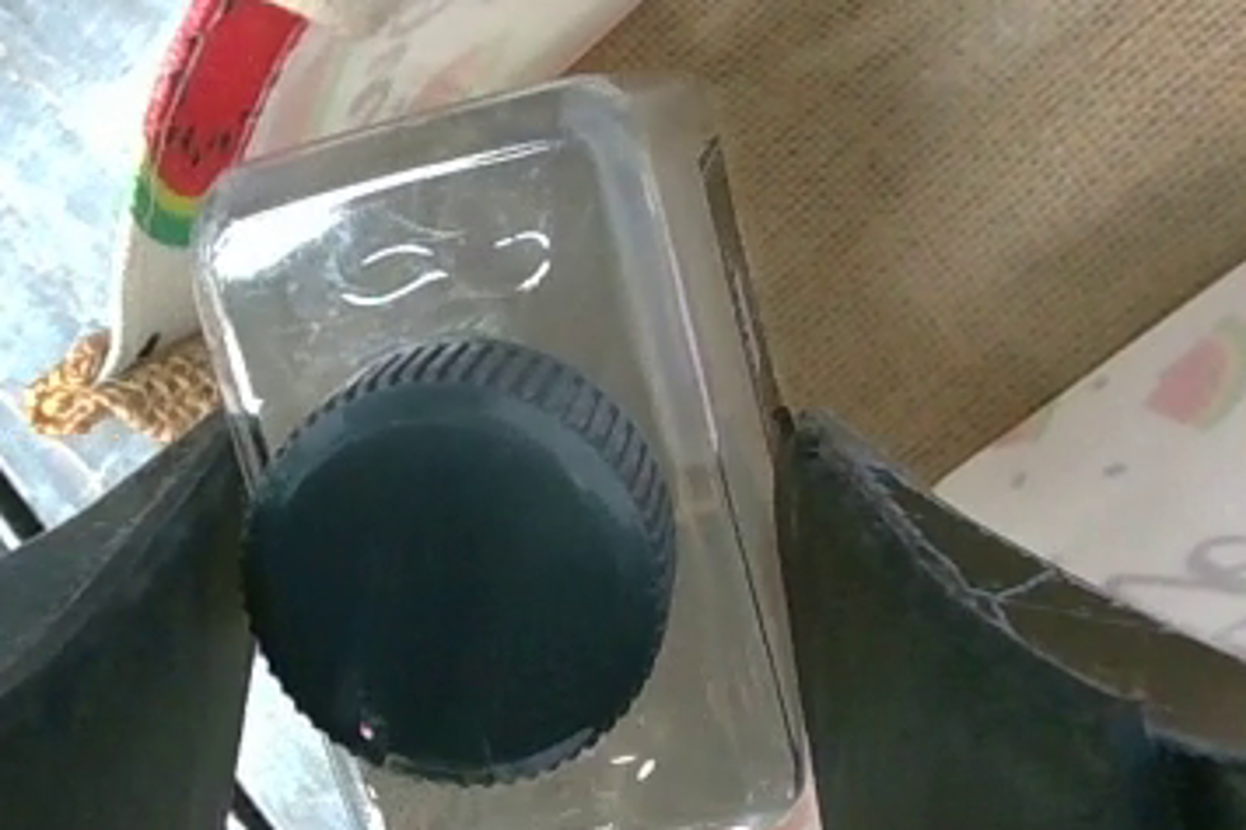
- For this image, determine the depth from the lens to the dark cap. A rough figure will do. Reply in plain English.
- Around 4 inches.
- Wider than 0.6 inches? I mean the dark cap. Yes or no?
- Yes.
